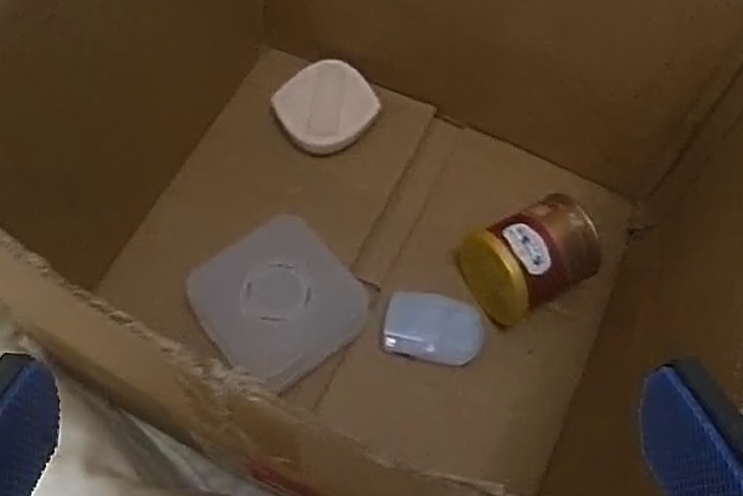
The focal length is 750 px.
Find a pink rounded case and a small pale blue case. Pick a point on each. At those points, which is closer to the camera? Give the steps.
Pink rounded case: pixel (325, 106), depth ≈ 48.3 cm
Small pale blue case: pixel (432, 328), depth ≈ 40.6 cm
Comparison: 40.6 < 48.3
Closer: small pale blue case
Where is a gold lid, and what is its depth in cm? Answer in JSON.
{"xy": [491, 278], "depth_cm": 40.3}
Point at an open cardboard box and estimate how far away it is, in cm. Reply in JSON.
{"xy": [716, 237], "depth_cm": 29.6}
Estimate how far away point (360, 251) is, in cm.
44.4
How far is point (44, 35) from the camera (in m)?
0.296
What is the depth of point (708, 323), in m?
0.258
